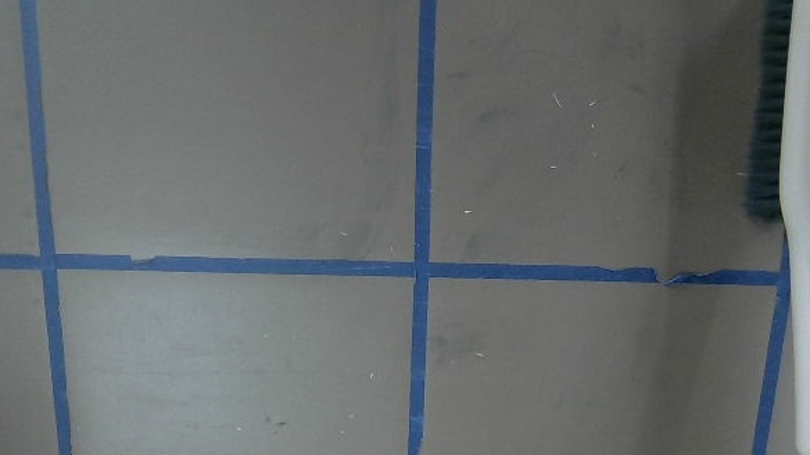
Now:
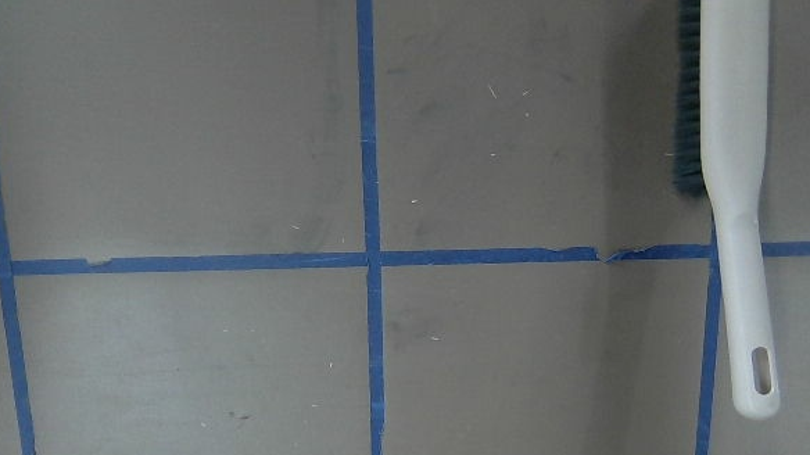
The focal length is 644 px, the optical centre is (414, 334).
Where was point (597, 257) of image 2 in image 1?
[656, 279]
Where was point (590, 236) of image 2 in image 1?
[650, 257]
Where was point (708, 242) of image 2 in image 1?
[777, 269]
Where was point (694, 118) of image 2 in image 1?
[773, 139]
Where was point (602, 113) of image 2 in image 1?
[673, 127]
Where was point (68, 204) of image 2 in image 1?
[114, 199]
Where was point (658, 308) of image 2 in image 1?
[717, 336]
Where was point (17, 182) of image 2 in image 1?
[64, 174]
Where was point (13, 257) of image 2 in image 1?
[57, 250]
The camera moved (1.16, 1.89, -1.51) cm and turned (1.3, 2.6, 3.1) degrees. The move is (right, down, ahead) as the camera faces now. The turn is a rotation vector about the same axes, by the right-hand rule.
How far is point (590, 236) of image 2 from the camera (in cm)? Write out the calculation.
Same point in image 1: (650, 257)
Lens distortion: small
With the camera's turn undone = (650, 257) rotated by (-1.3, -2.6, -3.1) degrees = (613, 261)
Shift in y = 261 - 236 = 25 px
Pixels from centre = 261 - 334 = -73 px
Depth = (focal length * move down - pixels from centre * move ahead) / shift = (644 * 1.89 - (-73) * (-1.51)) / 25 = (1217.16 - 110.23) / 25 = 1106.93 / 25 = 44.3 cm
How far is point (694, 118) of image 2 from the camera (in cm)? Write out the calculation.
Same point in image 1: (773, 139)
Lens distortion: small
With the camera's turn undone = (773, 139) rotated by (-1.3, -2.6, -3.1) degrees = (723, 141)
Shift in x = 723 - 694 = 29 px
Pixels from centre = 723 - 414 = 309 px
Depth = (focal length * move right - pixels from centre * move ahead) / shift = (644 * 1.16 - 309 * (-1.51)) / 29 = (747.04 - (-466.59)) / 29 = 1213.63 / 29 = 41.8 cm
